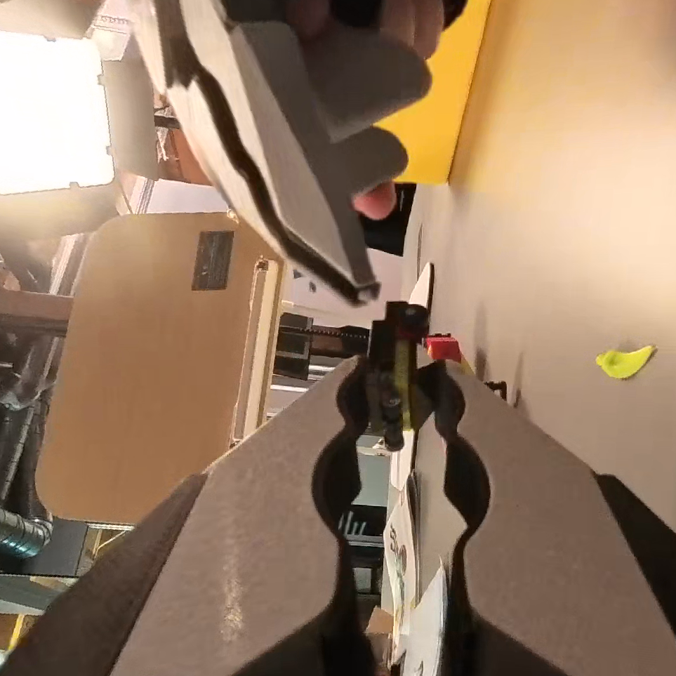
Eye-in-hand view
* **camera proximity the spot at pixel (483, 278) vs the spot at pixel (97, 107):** spot at pixel (483, 278)
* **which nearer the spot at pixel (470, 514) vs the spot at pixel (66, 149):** spot at pixel (470, 514)
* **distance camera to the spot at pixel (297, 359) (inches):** 102.8
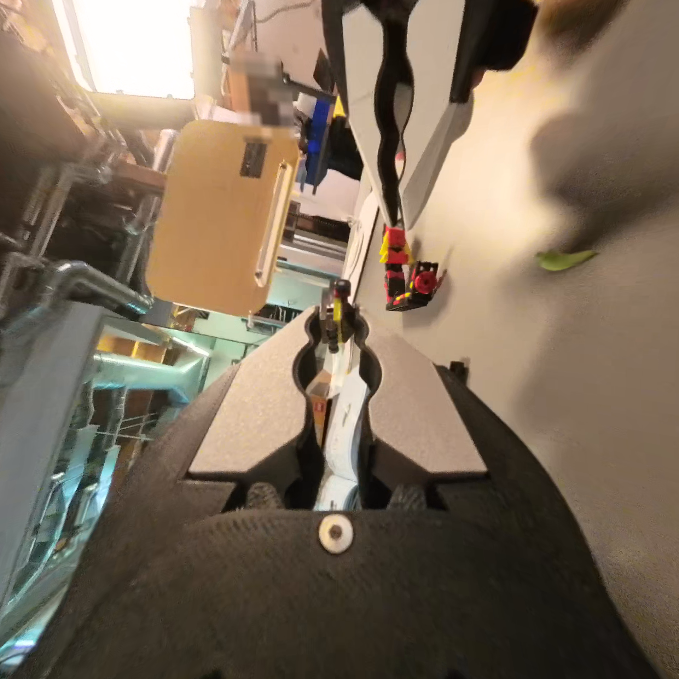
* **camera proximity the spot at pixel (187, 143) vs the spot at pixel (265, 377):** spot at pixel (265, 377)
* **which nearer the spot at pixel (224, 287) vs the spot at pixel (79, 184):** spot at pixel (224, 287)
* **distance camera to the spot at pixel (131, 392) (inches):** 184.2
